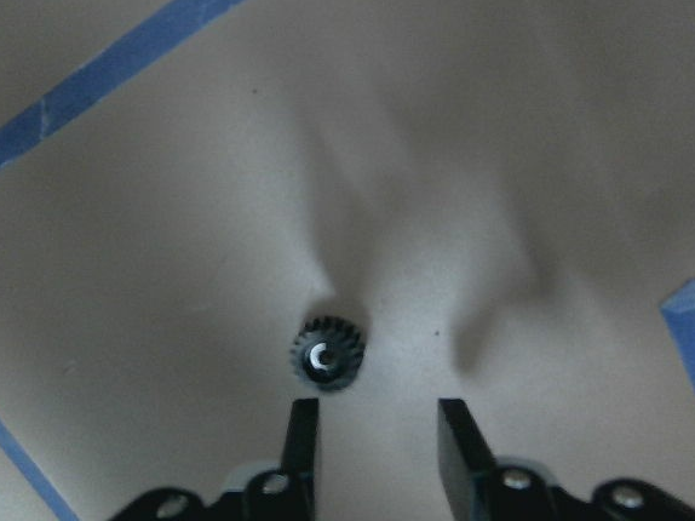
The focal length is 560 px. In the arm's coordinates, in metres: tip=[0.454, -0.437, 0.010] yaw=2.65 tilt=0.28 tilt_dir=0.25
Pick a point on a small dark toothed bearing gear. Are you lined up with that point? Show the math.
Small dark toothed bearing gear: at (327, 351)
Going straight down, the gripper lands at: (387, 392)
Error right in the picture ≈ -0.018 m
Error up in the picture ≈ 0.015 m
Picture right, in the arm's axes = (cos(yaw), sin(yaw)) = (cos(2.65), sin(2.65)) = (-0.882, 0.472)
Picture up, in the arm's axes = (-sin(yaw), cos(yaw)) = (-0.472, -0.882)
Move = error right * picture right + error up * picture up = -0.018 * (-0.882, 0.472) + 0.015 * (-0.472, -0.882) = (0.009, -0.022) m
New position = tip + move = (0.454, -0.437) + (0.009, -0.022) = (0.463, -0.459) m
Length of the move = sqrt(0.009^2 + (-0.022)^2) = 0.024 m
Lined up (within 0.02 m)? 0.024 >= 0.02, so no
